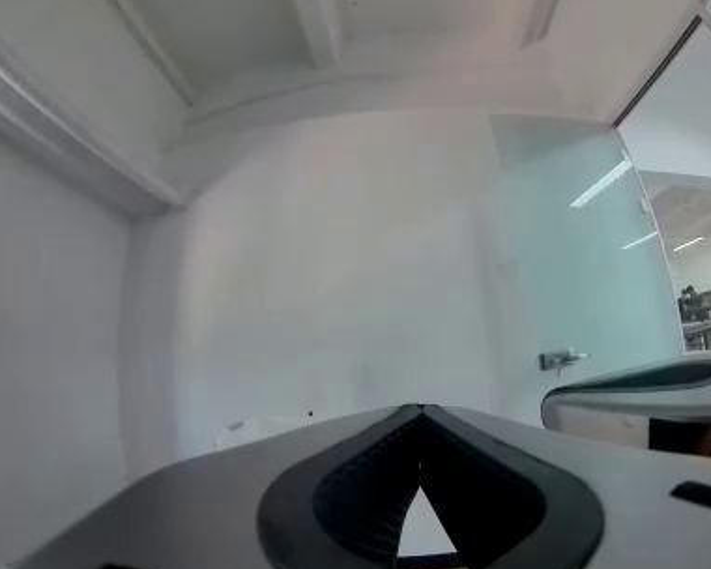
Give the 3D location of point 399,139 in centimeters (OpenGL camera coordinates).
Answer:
(22.7, 82.7, -147.5)

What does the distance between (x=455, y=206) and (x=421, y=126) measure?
561mm

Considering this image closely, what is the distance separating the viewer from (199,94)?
82.51 inches

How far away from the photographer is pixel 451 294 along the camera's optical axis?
4.143 feet

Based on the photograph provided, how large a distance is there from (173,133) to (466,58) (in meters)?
2.357

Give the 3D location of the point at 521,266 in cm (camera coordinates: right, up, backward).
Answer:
(77.9, 7.9, -118.4)

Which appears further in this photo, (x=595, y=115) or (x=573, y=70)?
(x=573, y=70)

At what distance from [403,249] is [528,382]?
874 mm

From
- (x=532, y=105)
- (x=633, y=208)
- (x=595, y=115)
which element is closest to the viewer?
(x=633, y=208)

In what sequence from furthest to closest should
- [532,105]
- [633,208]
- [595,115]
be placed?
[532,105]
[595,115]
[633,208]

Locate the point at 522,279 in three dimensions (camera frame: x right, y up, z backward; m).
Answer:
(0.780, 0.015, -1.174)

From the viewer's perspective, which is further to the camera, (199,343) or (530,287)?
(199,343)

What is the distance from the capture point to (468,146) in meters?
1.381

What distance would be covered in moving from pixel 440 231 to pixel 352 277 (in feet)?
1.611

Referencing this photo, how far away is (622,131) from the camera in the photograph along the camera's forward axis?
3.813ft

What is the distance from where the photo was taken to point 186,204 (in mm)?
1693

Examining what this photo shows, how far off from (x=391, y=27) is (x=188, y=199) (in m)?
1.983

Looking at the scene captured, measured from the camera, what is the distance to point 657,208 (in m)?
1.510

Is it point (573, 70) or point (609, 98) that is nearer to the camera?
point (609, 98)

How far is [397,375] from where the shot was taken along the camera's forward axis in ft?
4.103

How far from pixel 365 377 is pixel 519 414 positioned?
731 mm

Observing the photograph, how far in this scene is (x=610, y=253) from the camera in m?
1.070

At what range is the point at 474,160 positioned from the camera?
1.359 meters
